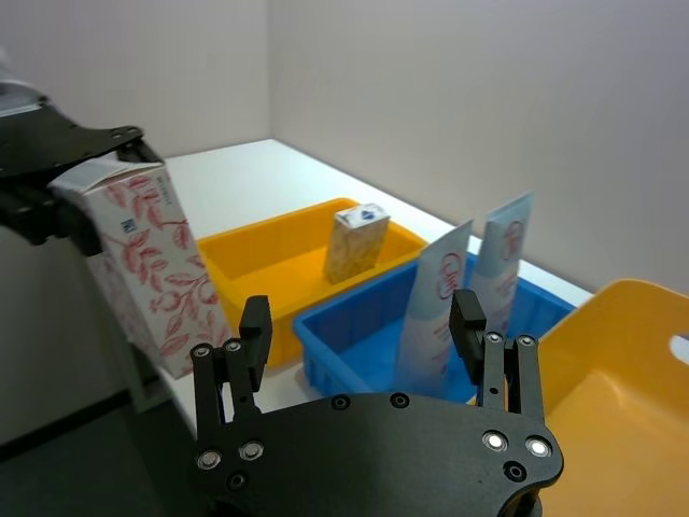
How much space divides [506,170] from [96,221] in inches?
20.95

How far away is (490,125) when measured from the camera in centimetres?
57.5

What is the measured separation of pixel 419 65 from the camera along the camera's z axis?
62.4cm

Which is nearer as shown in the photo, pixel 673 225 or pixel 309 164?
pixel 673 225

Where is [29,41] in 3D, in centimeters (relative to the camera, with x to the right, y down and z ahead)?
(-52.1, -35.4, 68.9)

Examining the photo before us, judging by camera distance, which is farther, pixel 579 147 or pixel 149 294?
pixel 579 147

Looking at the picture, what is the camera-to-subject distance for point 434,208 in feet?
2.321

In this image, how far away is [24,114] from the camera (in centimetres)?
24.9

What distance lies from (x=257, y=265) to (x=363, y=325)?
17.3 centimetres

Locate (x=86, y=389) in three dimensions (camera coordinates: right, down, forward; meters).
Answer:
(-0.666, 0.340, 1.073)

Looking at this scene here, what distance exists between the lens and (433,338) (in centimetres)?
33.3

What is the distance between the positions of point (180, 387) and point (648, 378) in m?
0.438

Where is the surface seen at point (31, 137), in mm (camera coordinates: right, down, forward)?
(-173, -66, 230)

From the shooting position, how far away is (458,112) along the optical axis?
605 mm

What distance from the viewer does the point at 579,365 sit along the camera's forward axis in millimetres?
398

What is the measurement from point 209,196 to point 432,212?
1.299 ft

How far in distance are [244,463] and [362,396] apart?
0.120ft

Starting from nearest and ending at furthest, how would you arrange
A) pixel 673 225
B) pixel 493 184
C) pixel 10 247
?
pixel 673 225, pixel 493 184, pixel 10 247

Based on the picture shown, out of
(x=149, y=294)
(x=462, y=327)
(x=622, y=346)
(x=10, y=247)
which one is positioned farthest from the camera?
(x=10, y=247)

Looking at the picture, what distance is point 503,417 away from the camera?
116 mm

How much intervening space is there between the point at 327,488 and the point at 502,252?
30.4 centimetres

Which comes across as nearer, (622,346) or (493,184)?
(622,346)

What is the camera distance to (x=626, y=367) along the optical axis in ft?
1.316
